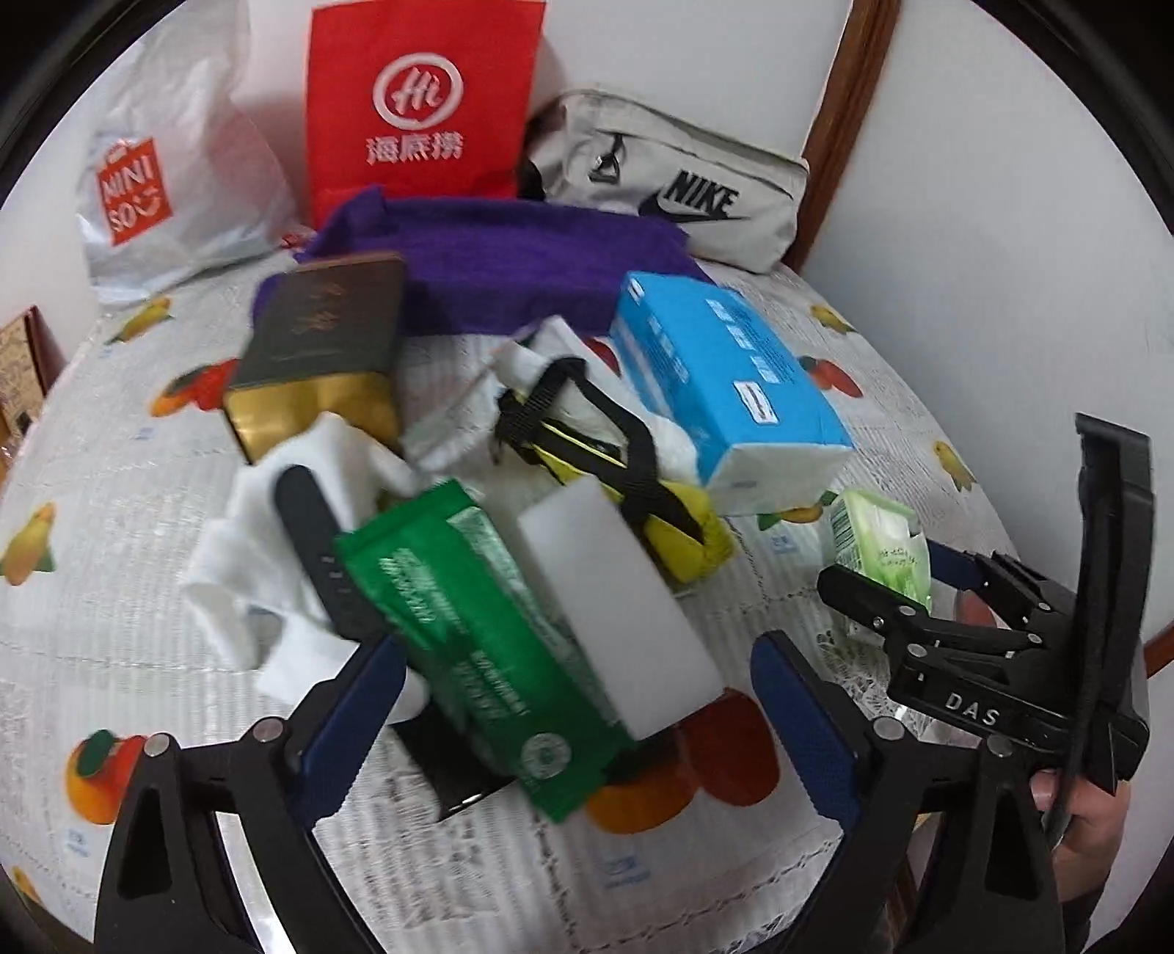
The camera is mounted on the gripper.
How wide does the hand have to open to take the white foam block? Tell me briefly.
30 mm
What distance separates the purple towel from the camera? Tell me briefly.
Its depth is about 337 mm.
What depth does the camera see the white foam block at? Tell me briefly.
Maybe 124 mm.
